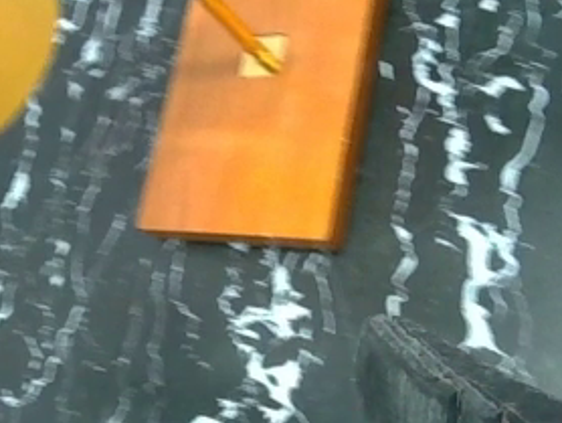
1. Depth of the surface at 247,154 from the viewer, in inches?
17.1 inches.
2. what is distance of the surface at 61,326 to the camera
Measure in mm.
479 millimetres.
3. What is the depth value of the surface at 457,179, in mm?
399 millimetres.
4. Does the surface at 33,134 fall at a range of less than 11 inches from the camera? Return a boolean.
False
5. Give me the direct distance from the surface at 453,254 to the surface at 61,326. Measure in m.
0.241 metres.
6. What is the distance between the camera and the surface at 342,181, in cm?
41.0 centimetres.
